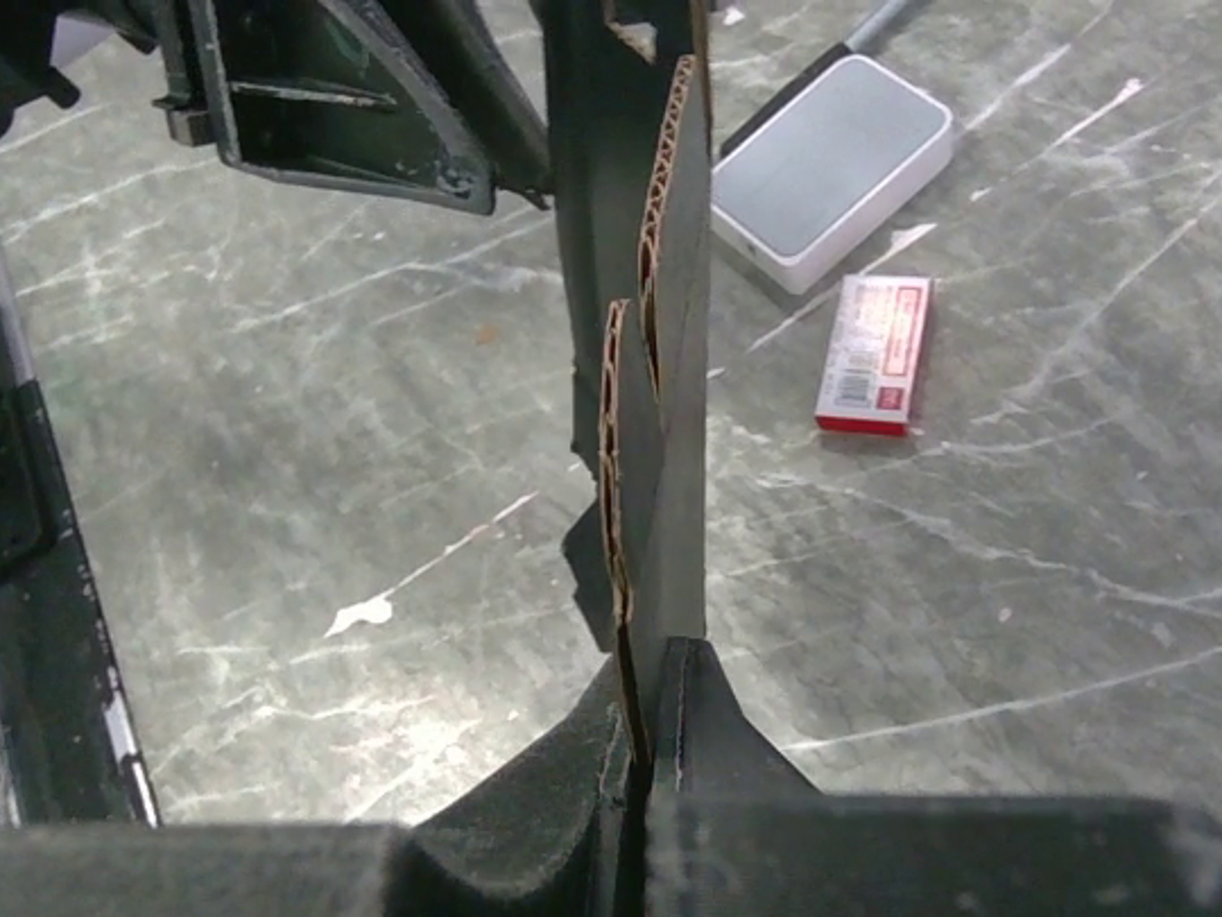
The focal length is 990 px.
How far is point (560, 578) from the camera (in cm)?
42.2
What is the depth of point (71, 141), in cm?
63.1
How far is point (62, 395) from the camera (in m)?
0.547
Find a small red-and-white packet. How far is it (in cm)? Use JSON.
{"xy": [865, 406], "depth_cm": 39.8}
